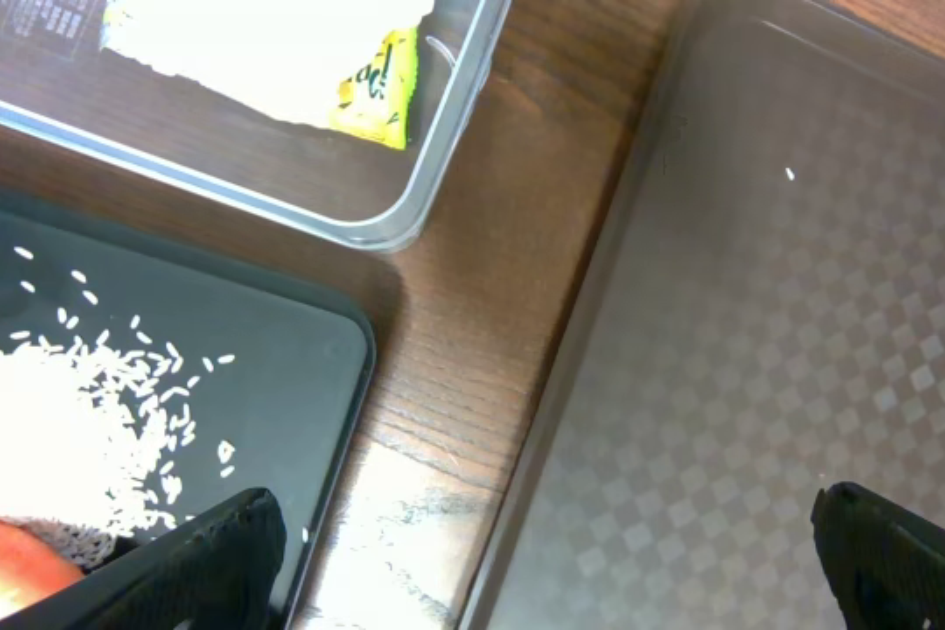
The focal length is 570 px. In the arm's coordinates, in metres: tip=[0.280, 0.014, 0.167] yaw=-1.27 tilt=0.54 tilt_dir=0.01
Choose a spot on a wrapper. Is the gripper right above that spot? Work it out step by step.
Wrapper: pixel (380, 79)
Where the gripper would land: (482, 409)
Gap right in the picture ≈ -0.048 m
Gap up in the picture ≈ 0.143 m
Picture right, in the arm's axes = (cos(yaw), sin(yaw)) = (cos(-1.27), sin(-1.27)) = (0.296, -0.955)
Picture up, in the arm's axes = (-sin(yaw), cos(yaw)) = (0.955, 0.296)
Move = gap right × picture right + gap up × picture up = -0.048 × (0.296, -0.955) + 0.143 × (0.955, 0.296) = (0.122, 0.088) m
New position = tip + move = (0.280, 0.014) + (0.122, 0.088) = (0.402, 0.102) m
Distance to move = √(0.122² + 0.088²) = 0.150 m
Lined up (within 0.02 m)? 0.150 ≥ 0.02, so no
